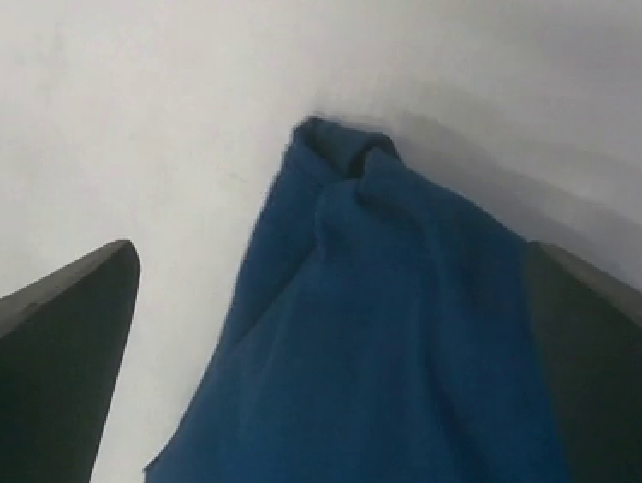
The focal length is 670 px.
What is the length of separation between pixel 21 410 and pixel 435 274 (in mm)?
163

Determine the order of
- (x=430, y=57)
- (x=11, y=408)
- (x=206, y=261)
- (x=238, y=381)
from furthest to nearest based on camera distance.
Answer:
(x=206, y=261) → (x=238, y=381) → (x=430, y=57) → (x=11, y=408)

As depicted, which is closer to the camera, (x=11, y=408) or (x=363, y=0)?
(x=11, y=408)

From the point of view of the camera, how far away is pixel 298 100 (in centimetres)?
30.1

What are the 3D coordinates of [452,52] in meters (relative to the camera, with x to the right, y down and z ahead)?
(0.053, -0.076, 0.263)

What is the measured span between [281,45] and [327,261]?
0.105 m

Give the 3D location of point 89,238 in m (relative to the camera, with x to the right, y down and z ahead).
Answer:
(-0.132, -0.002, 0.383)

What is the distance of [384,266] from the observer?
0.827 feet

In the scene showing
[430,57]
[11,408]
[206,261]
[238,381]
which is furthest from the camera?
[206,261]

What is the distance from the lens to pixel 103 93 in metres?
0.361

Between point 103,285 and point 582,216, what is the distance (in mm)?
184

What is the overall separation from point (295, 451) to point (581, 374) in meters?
0.183

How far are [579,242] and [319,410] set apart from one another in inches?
4.76

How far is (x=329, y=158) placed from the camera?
279mm

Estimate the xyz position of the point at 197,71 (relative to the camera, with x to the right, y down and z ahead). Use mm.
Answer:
(-61, -85, 327)

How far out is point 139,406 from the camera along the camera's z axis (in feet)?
1.260

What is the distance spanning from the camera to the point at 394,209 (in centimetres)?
24.8

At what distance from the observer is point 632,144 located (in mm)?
237

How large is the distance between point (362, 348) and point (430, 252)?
0.160 ft

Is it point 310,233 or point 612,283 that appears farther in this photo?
point 310,233

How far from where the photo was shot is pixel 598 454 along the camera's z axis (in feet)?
0.370

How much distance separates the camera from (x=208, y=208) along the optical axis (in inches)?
13.25

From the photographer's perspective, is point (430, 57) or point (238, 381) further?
point (238, 381)
